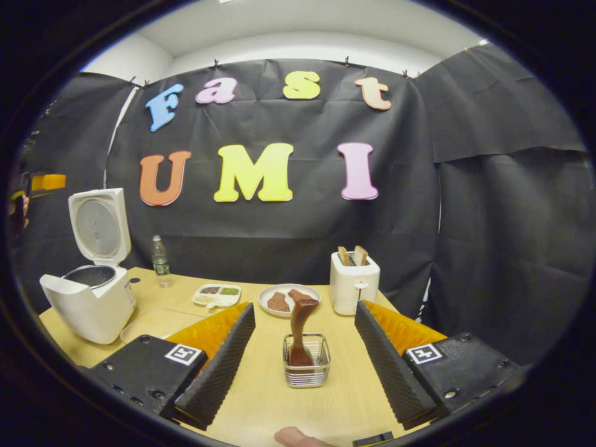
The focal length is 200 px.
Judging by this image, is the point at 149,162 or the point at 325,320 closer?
the point at 325,320

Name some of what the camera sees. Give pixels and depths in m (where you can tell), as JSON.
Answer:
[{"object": "white rice cooker", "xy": [90, 304]}, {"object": "brown wooden spoon", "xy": [300, 329], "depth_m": 0.242}, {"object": "wire holder", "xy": [307, 370]}]

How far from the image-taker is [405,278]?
892 mm

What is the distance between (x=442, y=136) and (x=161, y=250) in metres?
1.427

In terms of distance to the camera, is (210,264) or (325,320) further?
(210,264)

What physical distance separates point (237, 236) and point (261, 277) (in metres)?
0.238

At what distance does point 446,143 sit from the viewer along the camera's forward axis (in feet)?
2.378

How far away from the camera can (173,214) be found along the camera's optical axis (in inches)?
32.35

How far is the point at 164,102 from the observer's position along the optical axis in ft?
2.512

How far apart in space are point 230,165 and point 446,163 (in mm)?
1068

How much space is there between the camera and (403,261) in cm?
88.5

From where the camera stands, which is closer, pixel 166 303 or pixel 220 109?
pixel 166 303

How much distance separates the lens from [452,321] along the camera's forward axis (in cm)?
63.4

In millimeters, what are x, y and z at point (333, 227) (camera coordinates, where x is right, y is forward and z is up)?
(159, 878, -20)

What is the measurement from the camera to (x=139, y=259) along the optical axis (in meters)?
0.805

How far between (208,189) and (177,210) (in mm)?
194

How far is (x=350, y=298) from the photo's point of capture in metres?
0.499

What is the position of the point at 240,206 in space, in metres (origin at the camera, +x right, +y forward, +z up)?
(-0.258, 0.866, 0.087)
